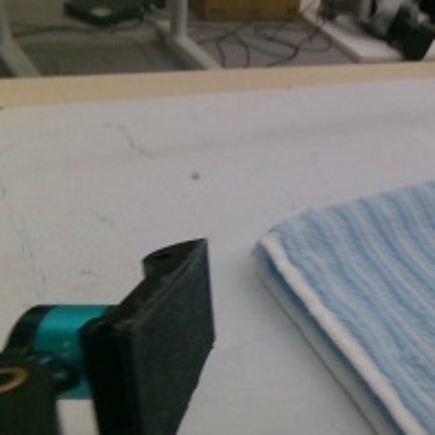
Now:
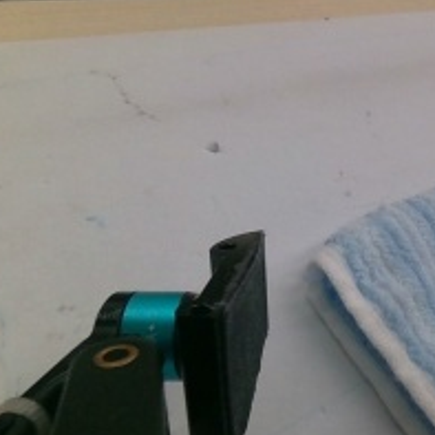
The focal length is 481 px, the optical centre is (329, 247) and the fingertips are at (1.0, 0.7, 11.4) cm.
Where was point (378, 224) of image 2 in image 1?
[306, 219]
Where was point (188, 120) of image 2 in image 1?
[177, 158]
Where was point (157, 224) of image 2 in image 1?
[151, 224]
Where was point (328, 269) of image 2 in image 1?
[268, 247]
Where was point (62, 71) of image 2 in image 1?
[86, 124]
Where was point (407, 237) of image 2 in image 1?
[327, 229]
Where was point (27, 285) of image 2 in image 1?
[60, 258]
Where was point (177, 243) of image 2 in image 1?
[165, 237]
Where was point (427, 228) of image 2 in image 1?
[343, 224]
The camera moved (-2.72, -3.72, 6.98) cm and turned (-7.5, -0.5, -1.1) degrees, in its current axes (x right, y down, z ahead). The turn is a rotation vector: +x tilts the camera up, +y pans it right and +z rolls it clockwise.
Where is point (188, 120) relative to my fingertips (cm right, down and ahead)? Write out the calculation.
In image 1: (177, 158)
Lens distortion: small
With the camera's turn undone = (177, 158) rotated by (7.5, 0.5, 1.1) degrees = (179, 88)
Shift in y = 88 - 120 = -32 px
Pixels from centre = 88 - 247 = -159 px
Depth = (focal length · move down - pixels from centre · move ahead) / shift = (481 · (-3.72) - (-159) · 6.98) / (-32) = (-1789.32 - (-1109.82)) / (-32) = -679.5 / (-32) = 21.2 cm
Right of the camera = (x - centre x) · depth / focal length = (188 - 329) · 21.2 / 481 = -6.2 cm
Down from the camera = (y - centre y) · depth / focal length = (120 - 247) · 21.2 / 481 = -5.6 cm
From the fingertips = (right, down, depth) - fingertips = (-6.2, -5.6, 21.2) - (1.0, 0.7, 11.4) = (-7.2, -6.3, 9.8) cm
Between the fingers? no
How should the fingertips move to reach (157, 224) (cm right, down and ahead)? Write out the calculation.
In image 1: (151, 224)
Lens distortion: small
With the camera's turn undone = (151, 224) rotated by (7.5, 0.5, 1.1) degrees = (154, 157)
Shift in y = 157 - 224 = -67 px
Pixels from centre = 157 - 247 = -90 px
Depth = (focal length · move down - pixels from centre · move ahead) / shift = (481 · (-3.72) - (-90) · 6.98) / (-67) = (-1789.32 - (-628.2)) / (-67) = -1161.12 / (-67) = 17.3 cm
Right of the camera = (x - centre x) · depth / focal length = (157 - 329) · 17.3 / 481 = -6.2 cm
Down from the camera = (y - centre y) · depth / focal length = (224 - 247) · 17.3 / 481 = -0.8 cm
From the fingertips = (right, down, depth) - fingertips = (-6.2, -0.8, 17.3) - (1.0, 0.7, 11.4) = (-7.2, -1.5, 5.9) cm
Between the fingers? no
